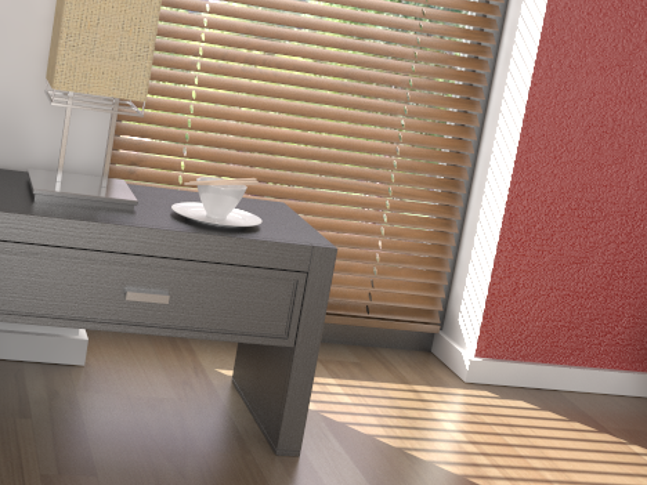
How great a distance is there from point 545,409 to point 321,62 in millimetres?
1003

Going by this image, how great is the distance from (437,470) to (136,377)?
2.24 feet

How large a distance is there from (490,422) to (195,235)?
0.95 metres

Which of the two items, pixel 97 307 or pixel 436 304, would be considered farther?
pixel 436 304

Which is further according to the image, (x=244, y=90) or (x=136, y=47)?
(x=244, y=90)

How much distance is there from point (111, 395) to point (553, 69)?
4.28 feet

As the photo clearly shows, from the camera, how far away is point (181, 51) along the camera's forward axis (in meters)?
2.87

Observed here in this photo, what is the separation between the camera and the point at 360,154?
122 inches

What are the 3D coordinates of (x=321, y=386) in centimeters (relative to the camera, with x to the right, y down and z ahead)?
(-1, 33, 286)

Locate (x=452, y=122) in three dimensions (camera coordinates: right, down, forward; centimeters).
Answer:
(32, -30, 311)

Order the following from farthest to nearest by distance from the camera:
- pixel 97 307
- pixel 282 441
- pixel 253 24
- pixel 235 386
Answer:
pixel 253 24 > pixel 235 386 > pixel 282 441 > pixel 97 307

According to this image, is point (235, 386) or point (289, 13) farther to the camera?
point (289, 13)

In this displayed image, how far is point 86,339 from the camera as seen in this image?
2.68 metres

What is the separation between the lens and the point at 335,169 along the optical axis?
10.1 ft

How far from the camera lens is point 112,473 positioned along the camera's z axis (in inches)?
85.9

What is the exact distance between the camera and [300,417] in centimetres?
240

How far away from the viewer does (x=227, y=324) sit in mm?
2314

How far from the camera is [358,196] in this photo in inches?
122

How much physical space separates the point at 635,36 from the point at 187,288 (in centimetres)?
138

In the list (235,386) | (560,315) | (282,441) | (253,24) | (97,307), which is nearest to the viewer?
(97,307)

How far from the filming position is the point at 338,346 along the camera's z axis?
320cm

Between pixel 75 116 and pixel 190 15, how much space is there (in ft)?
1.51

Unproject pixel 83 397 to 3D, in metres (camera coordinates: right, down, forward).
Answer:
(-0.49, 0.32, 2.51)
